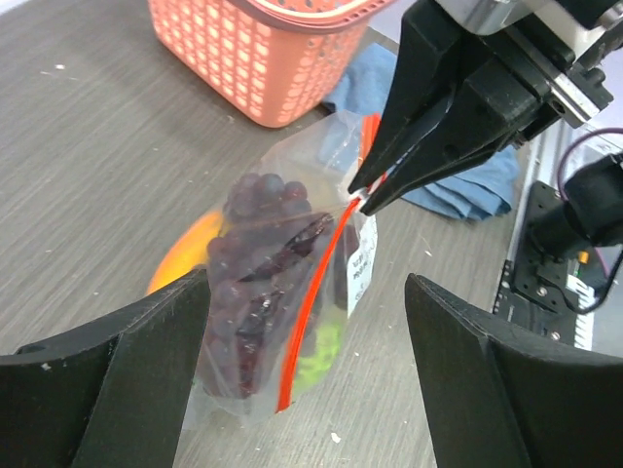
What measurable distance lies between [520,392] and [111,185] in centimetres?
42.7

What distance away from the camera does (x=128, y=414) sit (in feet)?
0.275

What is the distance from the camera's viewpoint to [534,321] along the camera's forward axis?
45.9cm

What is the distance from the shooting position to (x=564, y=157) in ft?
1.981

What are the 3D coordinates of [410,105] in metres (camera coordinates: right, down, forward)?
(0.044, -0.059, 0.172)

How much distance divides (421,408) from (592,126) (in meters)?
0.615

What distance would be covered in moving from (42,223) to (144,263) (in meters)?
0.105

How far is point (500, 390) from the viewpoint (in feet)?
0.244

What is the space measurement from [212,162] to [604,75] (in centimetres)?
38.7

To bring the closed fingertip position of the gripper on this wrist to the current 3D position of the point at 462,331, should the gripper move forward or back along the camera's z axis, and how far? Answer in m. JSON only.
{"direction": "back", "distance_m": 0.057}

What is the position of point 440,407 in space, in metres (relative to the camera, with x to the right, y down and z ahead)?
(0.037, 0.049, 0.109)

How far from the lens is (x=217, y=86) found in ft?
1.549

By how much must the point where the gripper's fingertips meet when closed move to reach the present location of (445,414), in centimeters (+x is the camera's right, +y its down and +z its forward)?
(3.9, 3.2, -4.5)

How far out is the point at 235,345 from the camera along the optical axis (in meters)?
0.229

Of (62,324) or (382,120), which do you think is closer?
(382,120)

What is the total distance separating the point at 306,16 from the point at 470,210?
30.7cm

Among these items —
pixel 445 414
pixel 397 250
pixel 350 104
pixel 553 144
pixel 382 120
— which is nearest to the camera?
pixel 445 414

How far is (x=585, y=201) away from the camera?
417 millimetres

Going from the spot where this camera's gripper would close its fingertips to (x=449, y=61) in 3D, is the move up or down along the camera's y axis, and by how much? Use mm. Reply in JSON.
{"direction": "up", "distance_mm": 85}

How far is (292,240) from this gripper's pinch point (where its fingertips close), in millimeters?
87

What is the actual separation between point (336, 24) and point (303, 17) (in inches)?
1.32

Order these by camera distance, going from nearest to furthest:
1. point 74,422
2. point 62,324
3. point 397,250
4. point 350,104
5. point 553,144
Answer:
point 74,422, point 62,324, point 397,250, point 350,104, point 553,144

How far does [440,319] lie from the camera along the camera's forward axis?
0.355 feet

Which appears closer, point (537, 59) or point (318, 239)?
point (537, 59)

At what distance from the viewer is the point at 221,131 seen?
471 mm

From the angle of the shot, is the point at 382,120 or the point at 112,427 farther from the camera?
the point at 382,120

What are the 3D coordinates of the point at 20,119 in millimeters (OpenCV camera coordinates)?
(-317, -127, 411)
